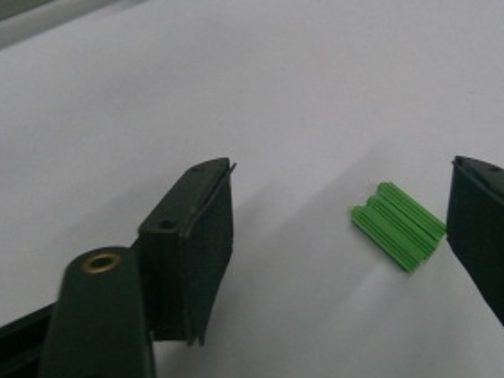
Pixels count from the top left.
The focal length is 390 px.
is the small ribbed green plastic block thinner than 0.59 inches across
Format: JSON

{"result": false}

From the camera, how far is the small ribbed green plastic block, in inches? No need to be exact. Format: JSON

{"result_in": 5}

